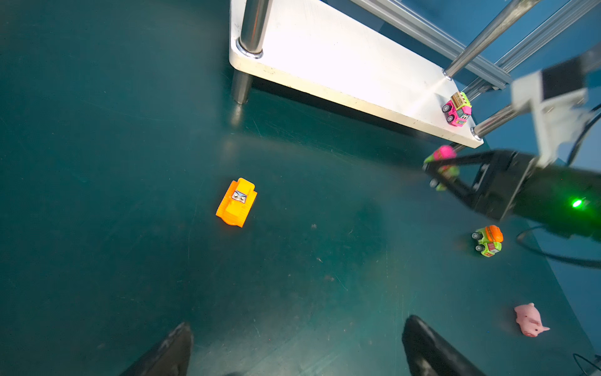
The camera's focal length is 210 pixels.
Is the point at (85,60) farther from the camera than the point at (432,250), or is it the other way around?
A: the point at (432,250)
B: the point at (85,60)
A
is the point at (92,97) behind the point at (194,321) depth-wise
A: No
B: Yes
B
Do you think the point at (385,41) or the point at (233,185) is closer to the camera?
A: the point at (385,41)
B: the point at (233,185)
B
how far the point at (346,27) from the point at (385,41)
A: 30 mm
B: 97 mm
C: 175 mm
D: 54 mm
B
What's the camera depth reading for the point at (346,27)?
A: 351 mm
B: 180 mm
A
